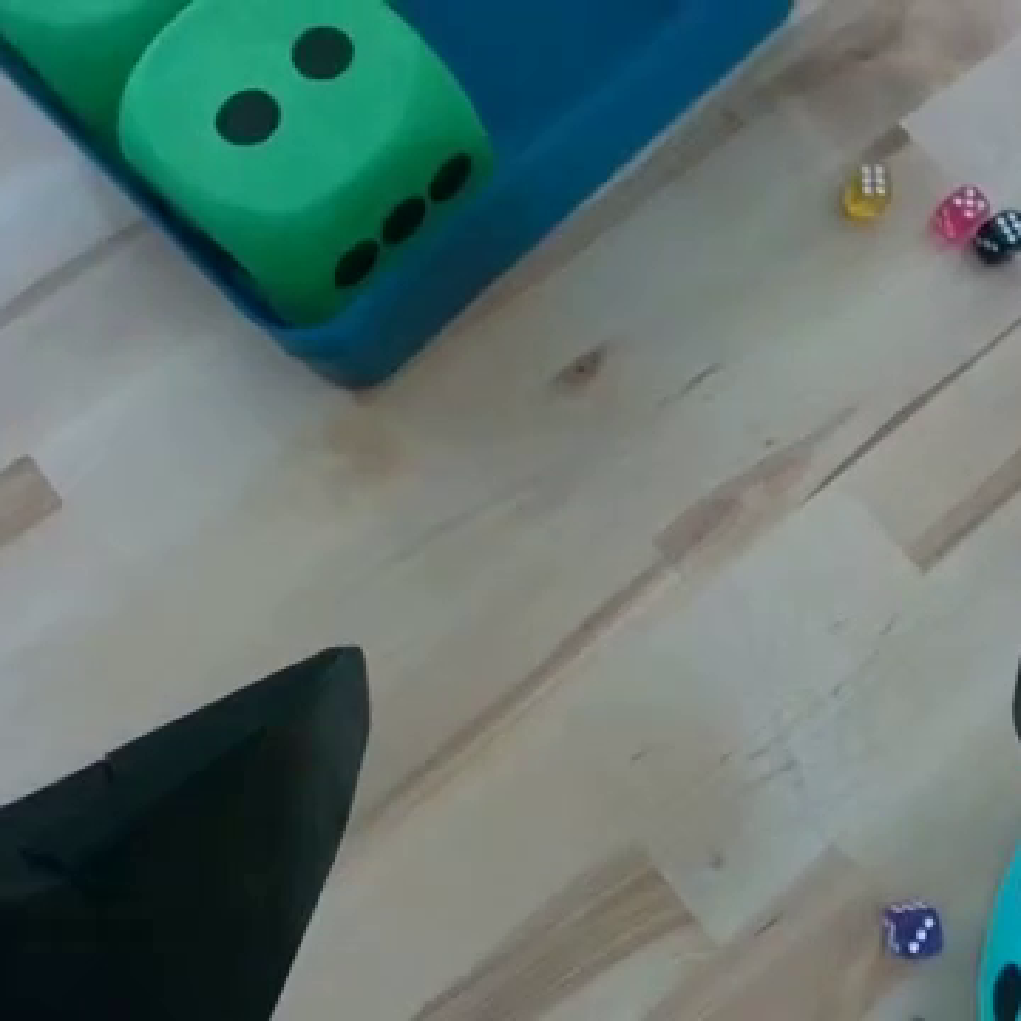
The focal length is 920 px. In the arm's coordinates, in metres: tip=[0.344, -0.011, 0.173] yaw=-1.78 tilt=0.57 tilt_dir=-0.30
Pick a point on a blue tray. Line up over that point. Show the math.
Blue tray: pixel (540, 83)
Going straight down, the gripper lands at: (616, 705)
Offset right in the picture ≈ -0.029 m
Offset up in the picture ≈ 0.227 m
Picture right, in the arm's axes = (cos(yaw), sin(yaw)) = (cos(-1.78), sin(-1.78)) = (-0.208, -0.978)
Picture up, in the arm's axes = (-sin(yaw), cos(yaw)) = (0.978, -0.208)
Move = offset right × picture right + offset up × picture up = -0.029 × (-0.208, -0.978) + 0.227 × (0.978, -0.208) = (0.228, -0.019) m
Goal = tip + move = (0.344, -0.011) + (0.228, -0.019) = (0.572, -0.030) m
Distance to move = √(0.228² + (-0.019)²) = 0.229 m
Lined up already (within 0.02 m)? 0.229 ≥ 0.02, so no
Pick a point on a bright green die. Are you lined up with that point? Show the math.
Bright green die: pixel (302, 126)
Going straight down, the gripper lands at: (616, 705)
Offset right in the picture ≈ -0.088 m
Offset up in the picture ≈ 0.150 m
Picture right, in the arm's axes = (cos(yaw), sin(yaw)) = (cos(-1.78), sin(-1.78)) = (-0.208, -0.978)
Picture up, in the arm's axes = (-sin(yaw), cos(yaw)) = (0.978, -0.208)
Move = offset right × picture right + offset up × picture up = -0.088 × (-0.208, -0.978) + 0.150 × (0.978, -0.208) = (0.165, 0.055) m
Goal = tip + move = (0.344, -0.011) + (0.165, 0.055) = (0.509, 0.044) m
Distance to move = √(0.165² + 0.055²) = 0.174 m
Lined up (within 0.02 m)? 0.174 ≥ 0.02, so no
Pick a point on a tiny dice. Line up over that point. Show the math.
Tiny dice: pixel (911, 923)
Going straight down, the gripper lands at: (616, 705)
Offset right in the picture ≈ 0.088 m
Offset up in the picture ≈ -0.065 m
Picture right, in the arm's axes = (cos(yaw), sin(yaw)) = (cos(-1.78), sin(-1.78)) = (-0.208, -0.978)
Picture up, in the arm's axes = (-sin(yaw), cos(yaw)) = (0.978, -0.208)
Move = offset right × picture right + offset up × picture up = 0.088 × (-0.208, -0.978) + (-0.065) × (0.978, -0.208) = (-0.082, -0.073) m
Goal = tip + move = (0.344, -0.011) + (-0.082, -0.073) = (0.262, -0.084) m
Distance to move = √((-0.082)² + (-0.073)²) = 0.110 m
Lined up already (within 0.02 m)? 0.110 ≥ 0.02, so no
